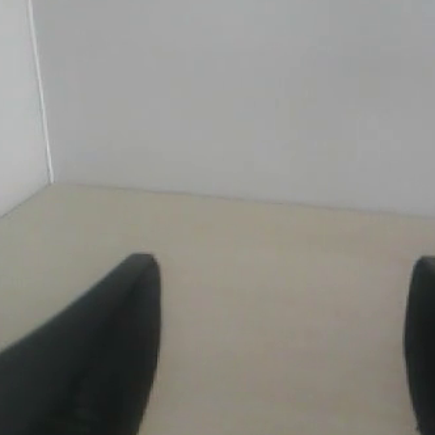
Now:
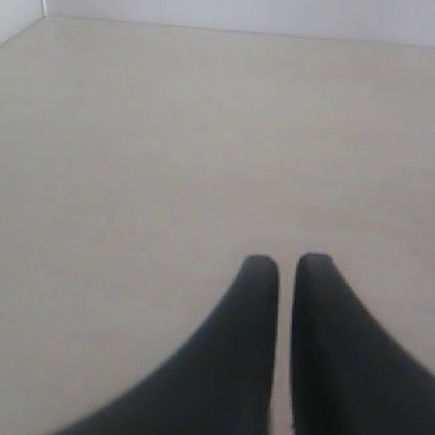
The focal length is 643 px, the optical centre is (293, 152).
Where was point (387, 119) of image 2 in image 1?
[386, 291]
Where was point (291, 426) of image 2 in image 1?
on the gripper
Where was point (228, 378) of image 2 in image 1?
on the gripper
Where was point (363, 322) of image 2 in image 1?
on the gripper
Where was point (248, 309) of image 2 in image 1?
on the gripper
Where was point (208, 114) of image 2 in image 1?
[212, 286]
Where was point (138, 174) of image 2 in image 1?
hidden
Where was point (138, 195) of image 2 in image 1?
hidden
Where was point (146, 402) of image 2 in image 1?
on the gripper
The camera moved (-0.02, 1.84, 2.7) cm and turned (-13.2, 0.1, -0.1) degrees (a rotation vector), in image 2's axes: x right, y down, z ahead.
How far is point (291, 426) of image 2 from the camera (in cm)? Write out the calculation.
Same point in image 1: it moves with the camera, so can't triangulate
Depth by eye: about 31.3 cm
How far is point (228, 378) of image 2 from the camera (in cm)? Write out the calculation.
Same point in image 1: it moves with the camera, so can't triangulate
Depth by eye: about 7.3 cm
